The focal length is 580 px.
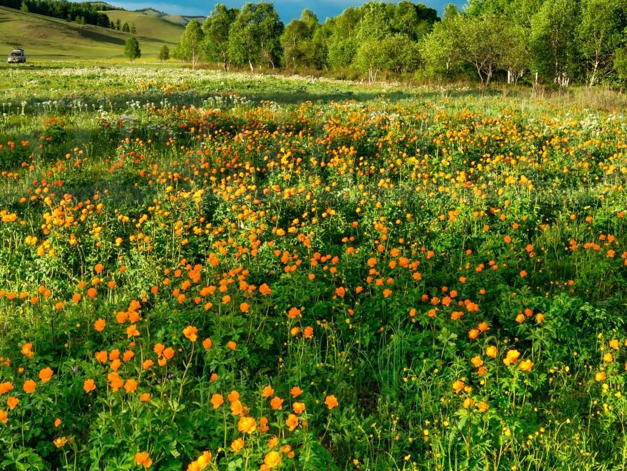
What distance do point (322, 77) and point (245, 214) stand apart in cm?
5971

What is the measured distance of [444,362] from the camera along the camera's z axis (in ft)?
16.1

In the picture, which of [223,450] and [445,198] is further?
[445,198]

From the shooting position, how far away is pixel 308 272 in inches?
237

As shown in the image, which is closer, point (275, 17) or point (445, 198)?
point (445, 198)

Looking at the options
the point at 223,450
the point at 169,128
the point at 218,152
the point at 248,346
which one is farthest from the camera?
the point at 169,128

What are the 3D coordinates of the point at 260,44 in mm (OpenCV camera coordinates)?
(-6811, -24723, 71951)

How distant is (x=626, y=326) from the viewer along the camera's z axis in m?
5.53

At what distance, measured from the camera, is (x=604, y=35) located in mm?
46071

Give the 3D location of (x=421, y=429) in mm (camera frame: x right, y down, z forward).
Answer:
(720, 1266, 4210)

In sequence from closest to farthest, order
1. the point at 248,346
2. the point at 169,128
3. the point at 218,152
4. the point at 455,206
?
1. the point at 248,346
2. the point at 455,206
3. the point at 218,152
4. the point at 169,128

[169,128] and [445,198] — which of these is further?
[169,128]

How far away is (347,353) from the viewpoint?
4.90 metres

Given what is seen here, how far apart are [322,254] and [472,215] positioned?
2204 millimetres

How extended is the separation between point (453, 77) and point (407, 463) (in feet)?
175

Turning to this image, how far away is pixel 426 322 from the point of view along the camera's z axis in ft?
17.2

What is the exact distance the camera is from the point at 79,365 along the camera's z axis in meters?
4.42

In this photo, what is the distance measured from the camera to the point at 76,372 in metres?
4.37

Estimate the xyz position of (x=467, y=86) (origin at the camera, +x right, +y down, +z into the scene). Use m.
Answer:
(8.52, -8.33, 31.79)

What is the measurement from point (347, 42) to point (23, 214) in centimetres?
6722

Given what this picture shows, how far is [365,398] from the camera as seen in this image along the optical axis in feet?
15.9

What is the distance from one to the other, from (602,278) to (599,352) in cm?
155

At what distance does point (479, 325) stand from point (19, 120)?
43.7 feet
